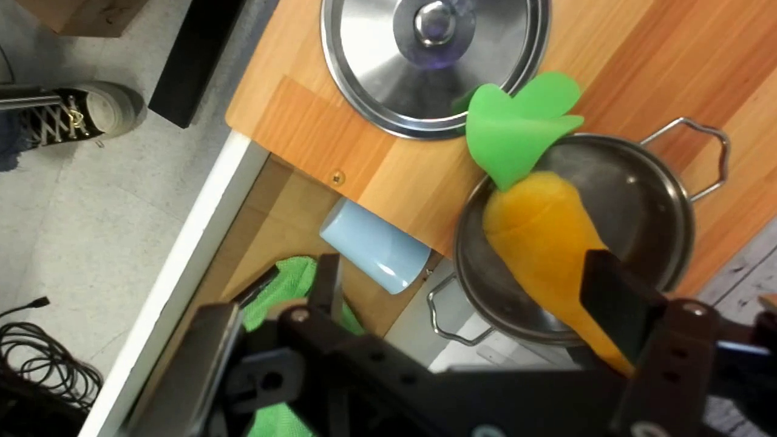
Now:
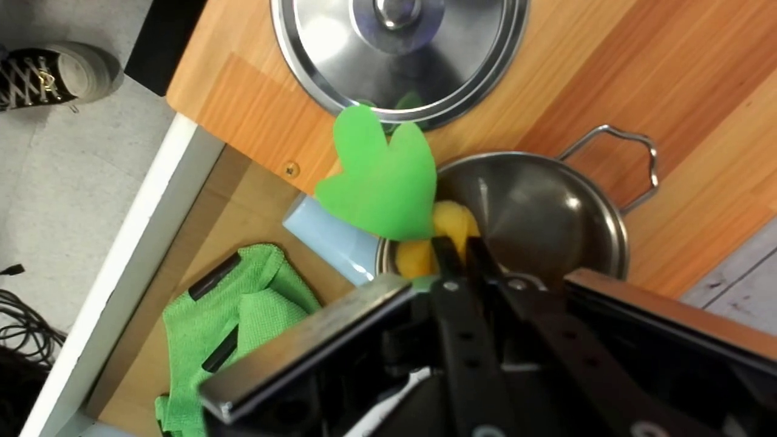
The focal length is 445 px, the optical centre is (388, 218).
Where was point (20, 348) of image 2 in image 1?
[44, 381]
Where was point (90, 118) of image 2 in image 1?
[115, 152]
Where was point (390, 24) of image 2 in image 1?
[427, 42]
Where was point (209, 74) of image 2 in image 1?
[264, 95]
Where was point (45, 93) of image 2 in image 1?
[74, 130]
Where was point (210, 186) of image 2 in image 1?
[250, 202]
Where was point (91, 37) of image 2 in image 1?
[117, 75]
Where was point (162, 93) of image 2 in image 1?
[185, 125]
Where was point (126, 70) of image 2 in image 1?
[150, 105]
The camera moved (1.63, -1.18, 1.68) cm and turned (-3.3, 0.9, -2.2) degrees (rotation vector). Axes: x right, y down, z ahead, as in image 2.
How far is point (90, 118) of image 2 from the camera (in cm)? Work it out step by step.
Same point in image 1: (115, 152)
Lens distortion: small
Corrected for the turn = (115, 152) rotated by (3.3, -0.9, 2.2) degrees = (105, 114)
Parallax in x = 105 - 90 = 15 px
Pixels from centre = 105 - 388 = -283 px
Depth = (focal length × move right - pixels from centre × move ahead) / parallax = (445 × 1.63 - (-283) × 1.68) / 15 = (725.35 - (-475.44)) / 15 = 1200.79 / 15 = 80.1 cm
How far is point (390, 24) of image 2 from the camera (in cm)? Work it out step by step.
Same point in image 1: (427, 42)
Lens distortion: small
Corrected for the turn = (427, 42) rotated by (3.3, -0.9, 2.2) degrees = (428, 13)
Parallax in x = 428 - 390 = 38 px
Pixels from centre = 428 - 388 = 40 px
Depth = (focal length × move right - pixels from centre × move ahead) / parallax = (445 × 1.63 - 40 × 1.68) / 38 = (725.35 - 67.2) / 38 = 658.15 / 38 = 17.3 cm
